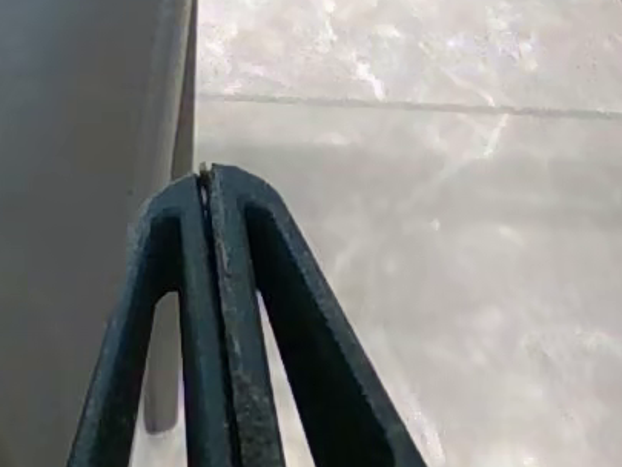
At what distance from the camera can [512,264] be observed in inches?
39.19

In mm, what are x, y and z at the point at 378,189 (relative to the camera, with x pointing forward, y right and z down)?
(1039, 65, -46)

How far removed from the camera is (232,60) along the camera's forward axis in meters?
1.15

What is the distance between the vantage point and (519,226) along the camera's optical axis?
1.03 metres

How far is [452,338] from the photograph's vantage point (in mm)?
925

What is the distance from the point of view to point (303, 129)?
108.5 cm

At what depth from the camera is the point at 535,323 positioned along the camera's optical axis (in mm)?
950

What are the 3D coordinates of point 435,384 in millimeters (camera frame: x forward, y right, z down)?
(888, 104, 131)

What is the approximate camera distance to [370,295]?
943 millimetres

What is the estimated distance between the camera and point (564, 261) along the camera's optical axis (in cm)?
100.4

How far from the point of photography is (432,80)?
1.17 metres

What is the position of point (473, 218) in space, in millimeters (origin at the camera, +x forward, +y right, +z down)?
(1030, 158, -15)
